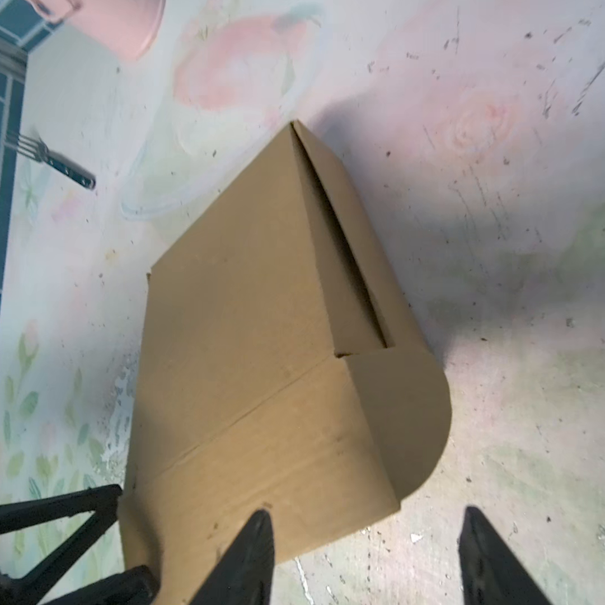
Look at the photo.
Find the left/right offset of the box at (292, 402) relative to the tips of the gripper. Use centimetres. A rough figure will do. Count right as positive. -> -2
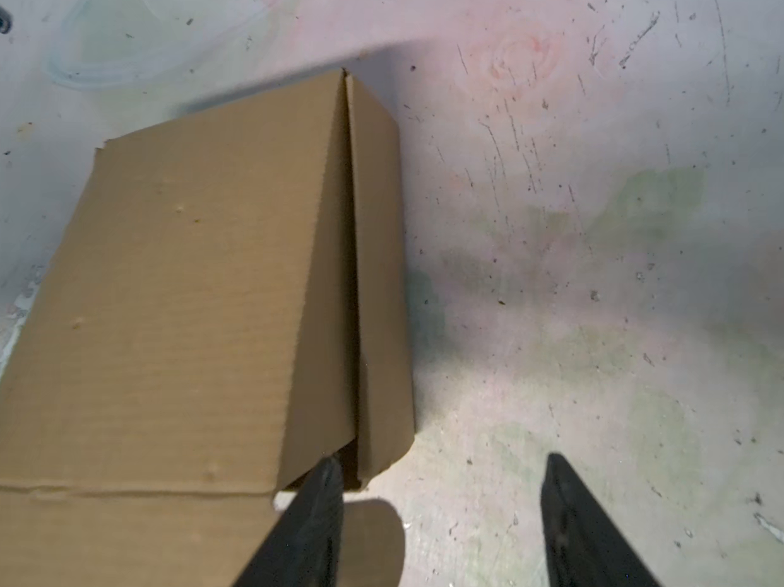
Find the left/right offset of the box at (212, 360) relative to the tips of the gripper. Use centimetres. A rough figure will do. Positive means right. -> -7
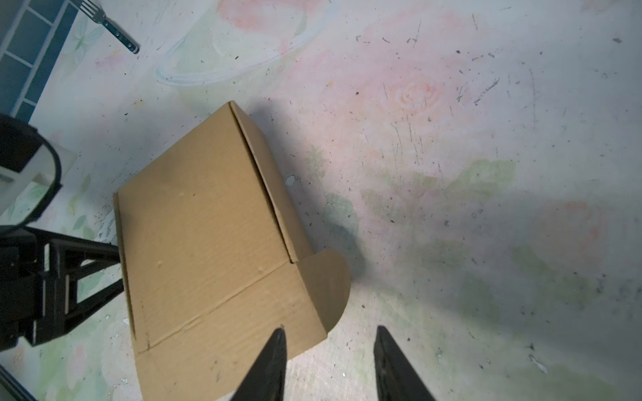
Find the left/right offset of the box at (226, 274) relative to the tips of the gripper. Use centimetres. A rough figure will do. Use signs: + is right. -> -7
